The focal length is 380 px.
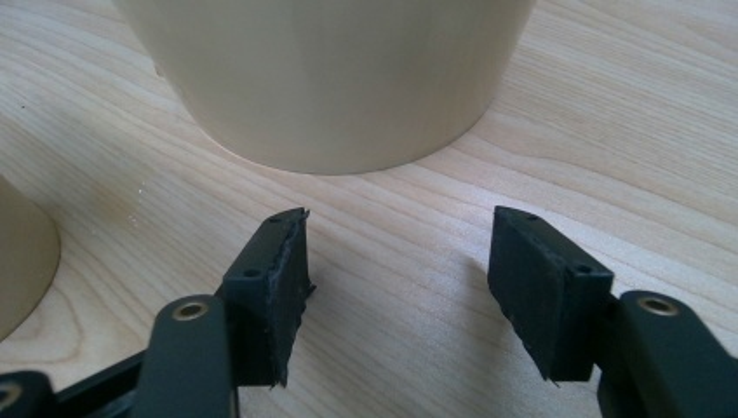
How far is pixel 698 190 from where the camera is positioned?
12.4 cm

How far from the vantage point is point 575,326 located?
0.065 metres

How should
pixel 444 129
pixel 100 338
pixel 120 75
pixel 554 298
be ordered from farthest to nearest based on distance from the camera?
pixel 120 75 → pixel 444 129 → pixel 100 338 → pixel 554 298

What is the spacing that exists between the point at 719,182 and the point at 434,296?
0.107m

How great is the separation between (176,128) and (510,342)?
0.133 m

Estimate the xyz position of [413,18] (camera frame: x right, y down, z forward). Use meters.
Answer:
(0.010, -0.042, 0.084)

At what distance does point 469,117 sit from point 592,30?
0.298ft

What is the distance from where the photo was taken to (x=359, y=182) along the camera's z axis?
0.127m

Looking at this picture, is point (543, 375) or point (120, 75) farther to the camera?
point (120, 75)

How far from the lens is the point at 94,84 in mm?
152

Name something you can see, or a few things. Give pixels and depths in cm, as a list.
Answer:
- beige canister [331, 79]: 9.4 cm

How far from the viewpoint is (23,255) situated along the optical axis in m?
0.101

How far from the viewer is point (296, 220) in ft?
0.278

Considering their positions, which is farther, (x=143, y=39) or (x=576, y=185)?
(x=576, y=185)

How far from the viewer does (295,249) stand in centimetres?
7.8

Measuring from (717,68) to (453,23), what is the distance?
0.465 ft

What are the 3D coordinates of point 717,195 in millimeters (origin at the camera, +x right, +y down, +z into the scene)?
(115, -4, 123)

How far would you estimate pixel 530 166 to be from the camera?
0.427 feet
